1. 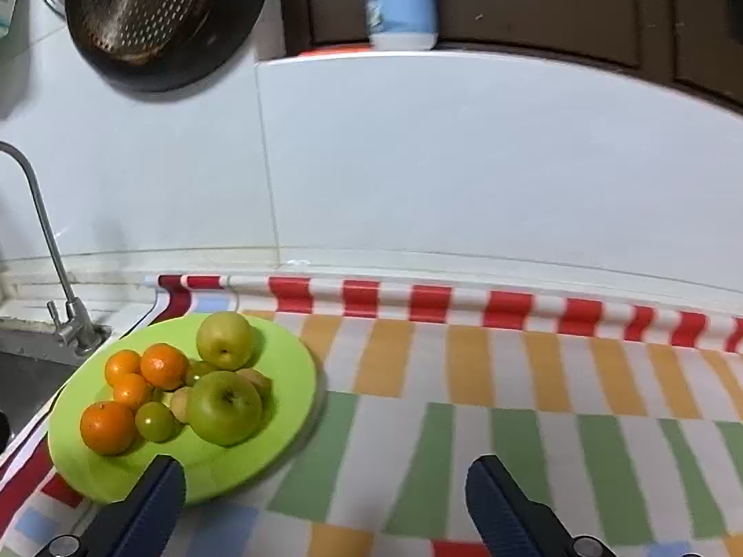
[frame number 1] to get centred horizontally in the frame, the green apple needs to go right.
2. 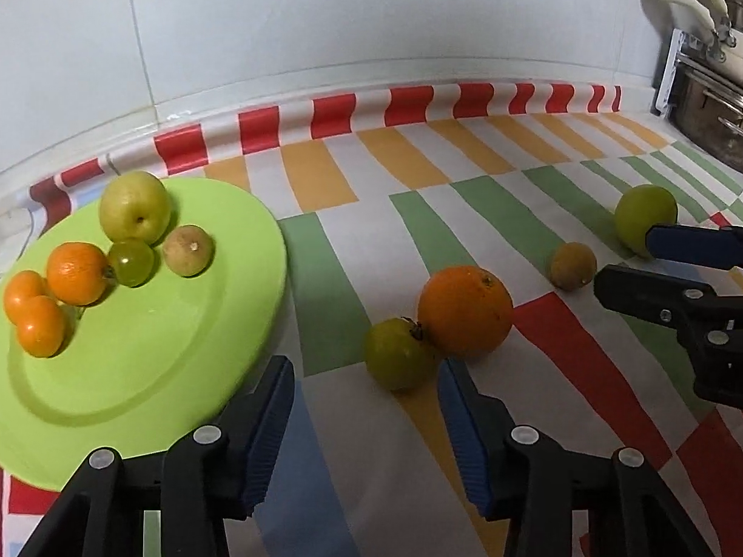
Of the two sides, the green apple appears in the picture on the right.
